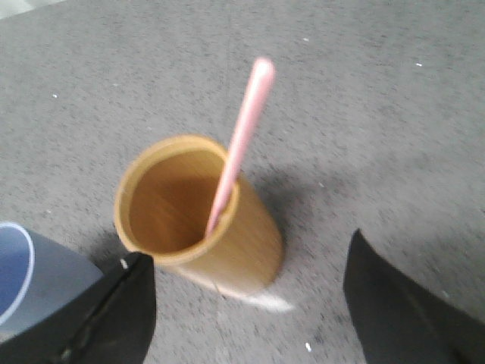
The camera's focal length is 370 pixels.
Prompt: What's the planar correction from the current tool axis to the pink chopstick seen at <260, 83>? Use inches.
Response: 0.2 in right / 2.0 in up

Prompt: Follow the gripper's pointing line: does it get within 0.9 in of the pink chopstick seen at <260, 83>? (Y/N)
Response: N

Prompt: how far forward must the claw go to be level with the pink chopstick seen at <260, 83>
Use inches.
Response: 2.3 in

